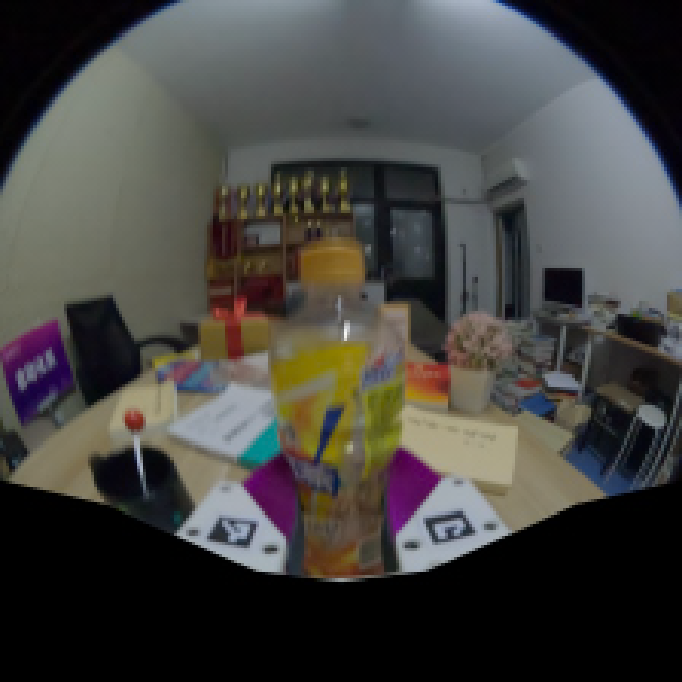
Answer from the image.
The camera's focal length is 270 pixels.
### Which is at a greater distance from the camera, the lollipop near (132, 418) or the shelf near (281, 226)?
The more distant is the shelf.

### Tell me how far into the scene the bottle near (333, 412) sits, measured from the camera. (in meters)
Around 0.094 meters.

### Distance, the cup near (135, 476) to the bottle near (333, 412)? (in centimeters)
22.6 centimeters

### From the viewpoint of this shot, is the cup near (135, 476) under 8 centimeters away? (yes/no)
No

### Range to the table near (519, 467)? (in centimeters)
Maybe 23.9 centimeters.

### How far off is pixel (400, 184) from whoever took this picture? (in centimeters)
Roughly 302.8 centimeters from the viewpoint.

